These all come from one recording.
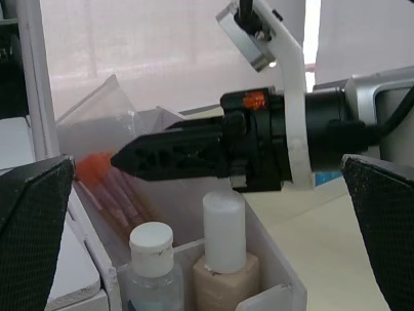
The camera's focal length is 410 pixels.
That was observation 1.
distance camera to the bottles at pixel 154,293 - 21.6 cm
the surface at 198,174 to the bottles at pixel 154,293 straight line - 6.9 cm
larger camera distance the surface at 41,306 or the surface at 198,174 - The surface at 198,174
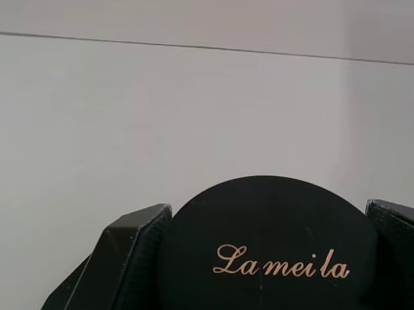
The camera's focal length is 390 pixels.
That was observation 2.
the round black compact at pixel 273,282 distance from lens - 7.1 cm
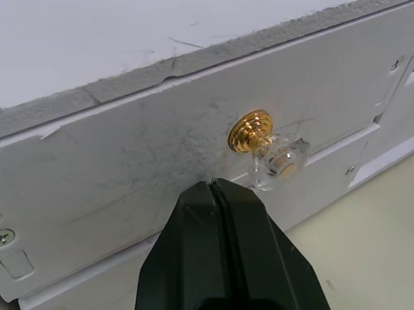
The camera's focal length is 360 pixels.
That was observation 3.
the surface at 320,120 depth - 11.8 cm
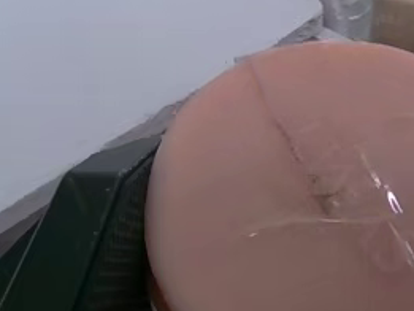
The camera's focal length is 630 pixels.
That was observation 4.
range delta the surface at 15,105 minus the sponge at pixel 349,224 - 5.8 cm
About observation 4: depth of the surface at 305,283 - 7.6 cm
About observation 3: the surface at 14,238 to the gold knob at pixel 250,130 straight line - 6.1 cm
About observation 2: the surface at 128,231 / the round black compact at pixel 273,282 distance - 2.9 cm
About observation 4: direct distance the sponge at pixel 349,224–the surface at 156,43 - 8.3 cm
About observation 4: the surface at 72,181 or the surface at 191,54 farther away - The surface at 191,54
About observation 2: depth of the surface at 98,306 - 5.8 cm
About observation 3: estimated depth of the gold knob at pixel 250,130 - 9.4 cm
